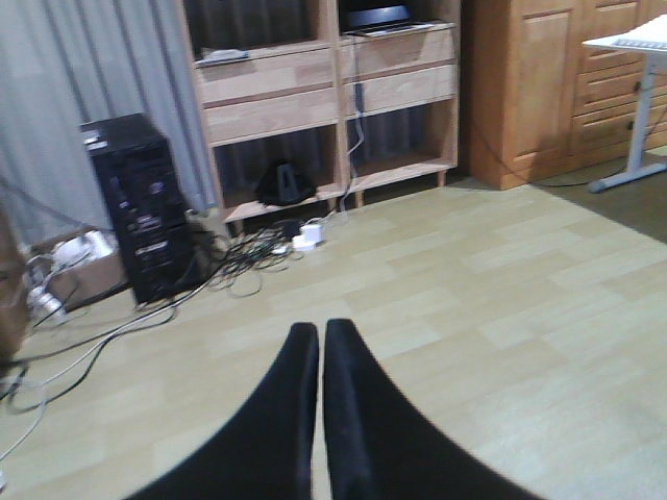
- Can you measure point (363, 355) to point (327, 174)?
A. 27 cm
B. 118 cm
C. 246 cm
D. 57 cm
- C
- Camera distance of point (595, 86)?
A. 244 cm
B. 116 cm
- A
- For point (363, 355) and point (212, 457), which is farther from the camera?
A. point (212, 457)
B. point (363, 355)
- B
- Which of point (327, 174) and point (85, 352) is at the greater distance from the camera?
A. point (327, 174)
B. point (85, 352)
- A
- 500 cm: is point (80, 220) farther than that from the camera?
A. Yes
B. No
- B
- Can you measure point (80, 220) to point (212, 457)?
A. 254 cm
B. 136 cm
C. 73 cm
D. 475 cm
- A
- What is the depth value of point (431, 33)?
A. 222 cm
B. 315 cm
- A
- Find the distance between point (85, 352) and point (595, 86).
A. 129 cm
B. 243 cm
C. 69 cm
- B
